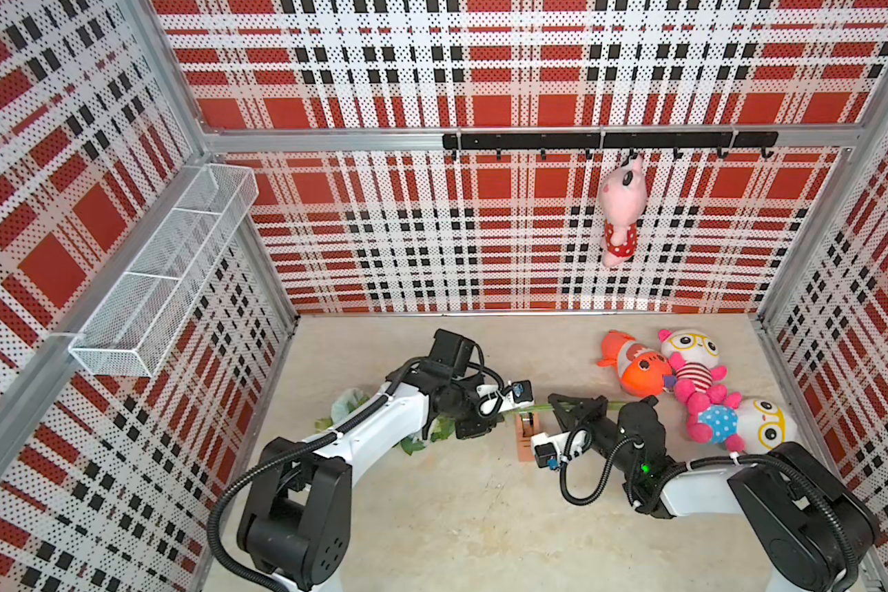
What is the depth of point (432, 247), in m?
1.143
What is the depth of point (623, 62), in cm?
83.2
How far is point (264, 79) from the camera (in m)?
0.848
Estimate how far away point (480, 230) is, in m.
1.104
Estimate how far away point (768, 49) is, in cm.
82.0
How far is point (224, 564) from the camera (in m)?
0.471
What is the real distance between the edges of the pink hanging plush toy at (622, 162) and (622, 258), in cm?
18.0
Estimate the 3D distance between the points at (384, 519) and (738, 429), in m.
0.687
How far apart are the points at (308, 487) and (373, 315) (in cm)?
81.1
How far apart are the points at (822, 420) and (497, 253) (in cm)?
79.6
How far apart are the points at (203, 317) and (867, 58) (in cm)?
124.2
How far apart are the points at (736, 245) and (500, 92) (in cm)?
62.5
